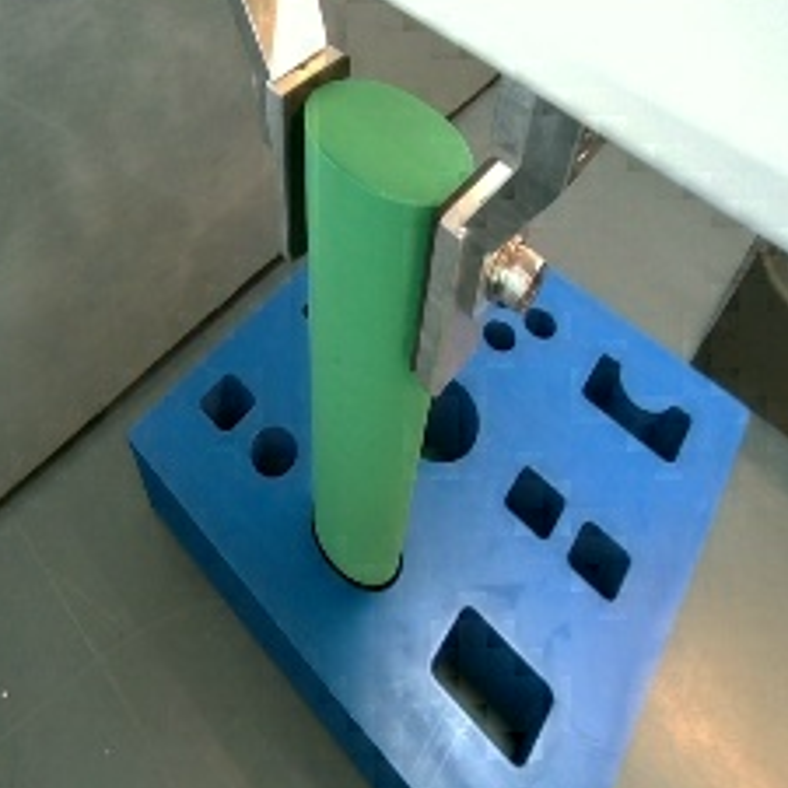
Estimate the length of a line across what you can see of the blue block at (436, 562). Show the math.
True size ≈ 23.8 cm
Edge pixels: (301, 688), (663, 351)
Apparent size = √((663 − 301)² + (688 − 351)²) = 495 px
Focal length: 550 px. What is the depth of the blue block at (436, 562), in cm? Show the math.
Distance from the camera = focal length × true size ÷ apparent size = 550 × 23.8 ÷ 495 = 26.4 cm
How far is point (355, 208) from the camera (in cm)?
12.2
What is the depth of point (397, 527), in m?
0.208
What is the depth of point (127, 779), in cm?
24.1
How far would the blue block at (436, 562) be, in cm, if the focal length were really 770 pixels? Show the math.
Distance from the camera = focal length × true size ÷ apparent size = 770 × 23.8 ÷ 495 = 37.0 cm
